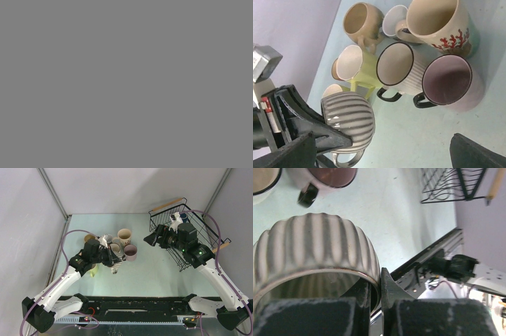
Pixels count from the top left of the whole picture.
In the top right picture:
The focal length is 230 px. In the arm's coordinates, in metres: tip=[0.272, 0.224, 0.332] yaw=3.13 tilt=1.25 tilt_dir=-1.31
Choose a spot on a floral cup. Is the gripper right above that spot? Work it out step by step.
Floral cup: at (443, 14)
Spot straight below the gripper: (502, 159)
Error right in the image ~ -0.043 m
Error up in the image ~ 0.246 m
Image right, in the arm's axes = (cos(yaw), sin(yaw)) = (cos(3.13), sin(3.13)) = (-1.000, 0.012)
Image up, in the arm's axes = (-sin(yaw), cos(yaw)) = (-0.012, -1.000)
Move = error right * image right + error up * image up = -0.043 * (-1.000, 0.012) + 0.246 * (-0.012, -1.000) = (0.040, -0.247) m
Goal = tip + move = (0.272, 0.224) + (0.040, -0.247) = (0.312, -0.023) m
Distance to move = sqrt(0.040**2 + (-0.247)**2) = 0.250 m
Lined up (within 0.02 m)? 0.250 >= 0.02, so no
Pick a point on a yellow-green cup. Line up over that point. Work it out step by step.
Yellow-green cup: at (352, 63)
Spot straight below the gripper: (502, 159)
Error right in the image ~ -0.256 m
Error up in the image ~ 0.215 m
Image right, in the arm's axes = (cos(yaw), sin(yaw)) = (cos(3.13), sin(3.13)) = (-1.000, 0.012)
Image up, in the arm's axes = (-sin(yaw), cos(yaw)) = (-0.012, -1.000)
Move = error right * image right + error up * image up = -0.256 * (-1.000, 0.012) + 0.215 * (-0.012, -1.000) = (0.253, -0.218) m
Goal = tip + move = (0.272, 0.224) + (0.253, -0.218) = (0.525, 0.006) m
Distance to move = sqrt(0.253**2 + (-0.218)**2) = 0.334 m
Lined up before moving (within 0.02 m)? 0.334 >= 0.02, so no
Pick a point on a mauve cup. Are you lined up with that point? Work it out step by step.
Mauve cup: at (454, 81)
Spot straight below the gripper: (502, 159)
Error right in the image ~ -0.067 m
Error up in the image ~ 0.153 m
Image right, in the arm's axes = (cos(yaw), sin(yaw)) = (cos(3.13), sin(3.13)) = (-1.000, 0.012)
Image up, in the arm's axes = (-sin(yaw), cos(yaw)) = (-0.012, -1.000)
Move = error right * image right + error up * image up = -0.067 * (-1.000, 0.012) + 0.153 * (-0.012, -1.000) = (0.065, -0.154) m
Goal = tip + move = (0.272, 0.224) + (0.065, -0.154) = (0.337, 0.070) m
Distance to move = sqrt(0.065**2 + (-0.154)**2) = 0.167 m
Lined up (within 0.02 m)? 0.167 >= 0.02, so no
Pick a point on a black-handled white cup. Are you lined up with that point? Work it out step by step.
Black-handled white cup: at (401, 65)
Spot straight below the gripper: (502, 159)
Error right in the image ~ -0.142 m
Error up in the image ~ 0.183 m
Image right, in the arm's axes = (cos(yaw), sin(yaw)) = (cos(3.13), sin(3.13)) = (-1.000, 0.012)
Image up, in the arm's axes = (-sin(yaw), cos(yaw)) = (-0.012, -1.000)
Move = error right * image right + error up * image up = -0.142 * (-1.000, 0.012) + 0.183 * (-0.012, -1.000) = (0.140, -0.185) m
Goal = tip + move = (0.272, 0.224) + (0.140, -0.185) = (0.412, 0.039) m
Distance to move = sqrt(0.140**2 + (-0.185)**2) = 0.232 m
Lined up (within 0.02 m)? 0.232 >= 0.02, so no
